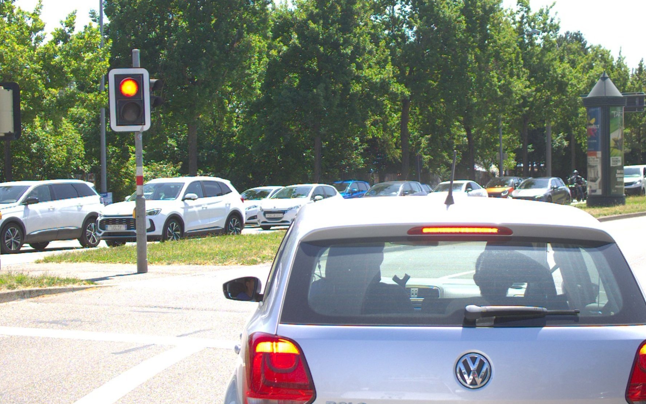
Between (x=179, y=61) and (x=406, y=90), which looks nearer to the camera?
(x=179, y=61)

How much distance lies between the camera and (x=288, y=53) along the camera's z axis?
5376 cm

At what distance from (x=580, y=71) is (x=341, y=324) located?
77151 millimetres

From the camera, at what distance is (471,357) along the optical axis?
396cm

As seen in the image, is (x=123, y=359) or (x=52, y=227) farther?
(x=52, y=227)

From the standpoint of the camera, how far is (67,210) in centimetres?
2901

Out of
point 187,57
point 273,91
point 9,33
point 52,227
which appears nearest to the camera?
point 52,227

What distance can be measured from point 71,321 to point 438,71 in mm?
47586

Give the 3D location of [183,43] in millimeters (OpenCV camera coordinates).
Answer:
(-4871, -5506, 43815)

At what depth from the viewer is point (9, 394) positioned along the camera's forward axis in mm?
8987

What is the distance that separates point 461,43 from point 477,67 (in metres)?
1.36

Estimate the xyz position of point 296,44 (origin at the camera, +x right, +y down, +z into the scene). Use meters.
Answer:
(-1.15, -6.87, 54.75)

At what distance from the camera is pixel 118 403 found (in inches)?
340

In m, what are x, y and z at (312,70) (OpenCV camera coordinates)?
(-0.48, -5.88, 56.27)

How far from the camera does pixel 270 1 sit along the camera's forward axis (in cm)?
4500

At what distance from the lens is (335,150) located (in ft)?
222

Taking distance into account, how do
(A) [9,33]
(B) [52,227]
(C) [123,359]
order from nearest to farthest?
(C) [123,359]
(B) [52,227]
(A) [9,33]

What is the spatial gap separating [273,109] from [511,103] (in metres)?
21.8

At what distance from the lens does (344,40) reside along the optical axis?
54.0 metres

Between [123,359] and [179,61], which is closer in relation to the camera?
[123,359]

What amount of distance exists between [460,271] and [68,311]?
36.5ft

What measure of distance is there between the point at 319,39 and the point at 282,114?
397 centimetres

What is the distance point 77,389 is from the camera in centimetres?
916
